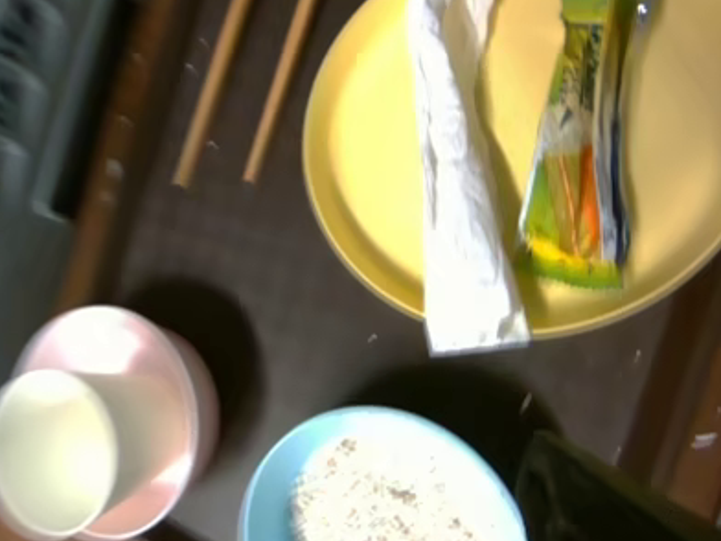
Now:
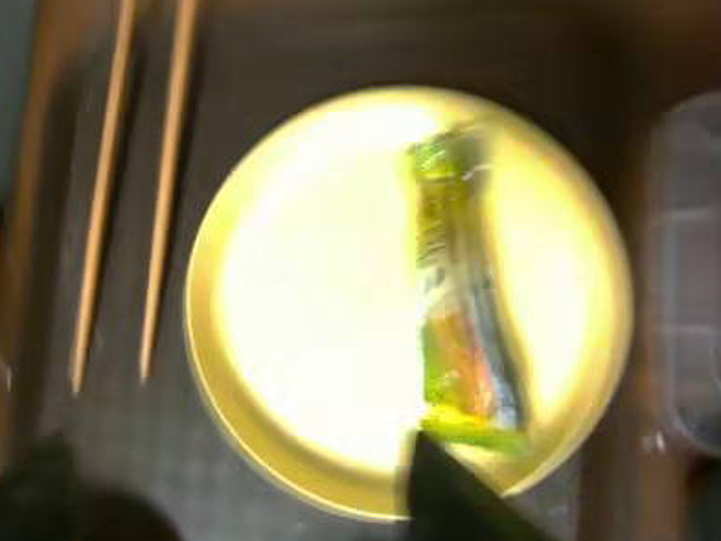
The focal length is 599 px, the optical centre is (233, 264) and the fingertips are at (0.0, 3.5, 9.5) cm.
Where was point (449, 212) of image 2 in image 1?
[590, 53]
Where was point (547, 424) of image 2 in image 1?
[643, 269]
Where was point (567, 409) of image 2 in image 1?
[668, 258]
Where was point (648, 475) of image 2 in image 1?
out of view
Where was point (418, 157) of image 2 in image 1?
[568, 0]
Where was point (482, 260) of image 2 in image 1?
[615, 103]
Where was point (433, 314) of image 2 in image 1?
[551, 152]
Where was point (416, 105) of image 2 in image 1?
out of view
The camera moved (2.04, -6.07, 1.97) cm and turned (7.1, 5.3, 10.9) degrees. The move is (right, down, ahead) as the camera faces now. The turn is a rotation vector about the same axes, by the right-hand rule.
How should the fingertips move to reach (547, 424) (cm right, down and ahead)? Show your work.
Match in image 1: (643, 269)
Lens distortion: small
Without the rotation = (643, 269) rotated by (-7.1, -5.3, -10.9) degrees = (568, 272)
Shift in y = 272 − 424 = -152 px
Pixels from centre = 272 − 264 = 8 px
Depth = (focal length × move down − pixels from centre × move ahead) ÷ shift = (599 × (-6.07) − 8 × 1.97) ÷ (-152) = (-3635.93 − 15.76) ÷ (-152) = -3651.69 ÷ (-152) = 24.0 cm
Right of the camera = (x − centre x) × depth ÷ focal length = (547 − 233) × 24.0 ÷ 599 = 12.6 cm
Down from the camera = (y − centre y) × depth ÷ focal length = (424 − 264) × 24.0 ÷ 599 = 6.4 cm
From the fingertips = (right, down, depth) − fingertips = (12.6, 6.4, 24.0) − (0.0, 3.5, 9.5) = (12.6, 2.9, 14.5) cm
Between the fingers? no
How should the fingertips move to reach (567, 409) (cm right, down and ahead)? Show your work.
Match in image 1: (668, 258)
Lens distortion: small
Without the rotation = (668, 258) rotated by (-7.1, -5.3, -10.9) degrees = (587, 258)
Shift in y = 258 − 409 = -151 px
Pixels from centre = 258 − 264 = -6 px
Depth = (focal length × move down − pixels from centre × move ahead) ÷ shift = (599 × (-6.07) − (-6) × 1.97) ÷ (-151) = (-3635.93 − (-11.82)) ÷ (-151) = -3624.11 ÷ (-151) = 24.0 cm
Right of the camera = (x − centre x) × depth ÷ focal length = (567 − 233) × 24.0 ÷ 599 = 13.4 cm
Down from the camera = (y − centre y) × depth ÷ focal length = (409 − 264) × 24.0 ÷ 599 = 5.8 cm
From the fingertips = (right, down, depth) − fingertips = (13.4, 5.8, 24.0) − (0.0, 3.5, 9.5) = (13.4, 2.3, 14.5) cm
Between the fingers? no
